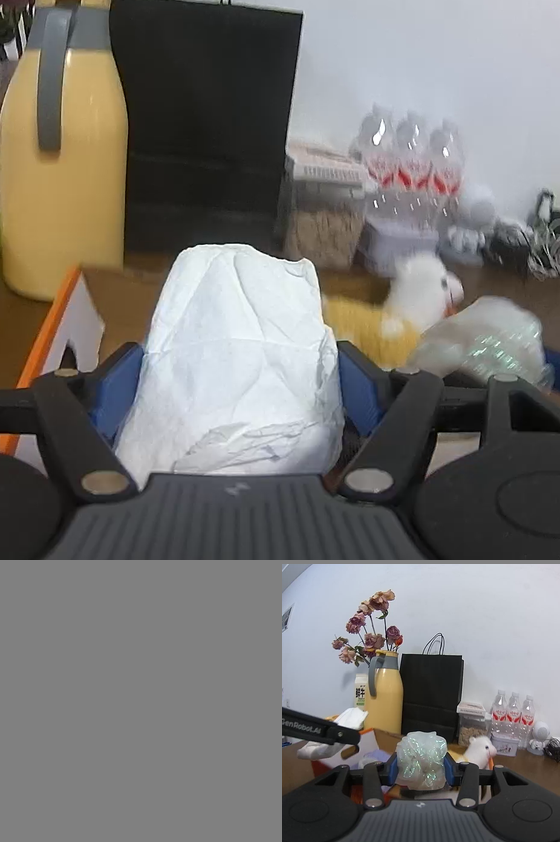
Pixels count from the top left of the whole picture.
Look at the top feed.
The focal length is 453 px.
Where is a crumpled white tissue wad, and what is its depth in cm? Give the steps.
Position in the image: (238, 355)
Endpoints: (141, 368), (336, 354)
Apparent size = √((336 - 141)² + (368 - 354)²) = 196 px
True size ≈ 6.2 cm
Distance = focal length · true size / apparent size = 453 · 6.2 / 196 = 14.3 cm
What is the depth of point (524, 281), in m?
0.653
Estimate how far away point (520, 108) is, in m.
0.683
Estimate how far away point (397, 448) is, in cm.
6.8
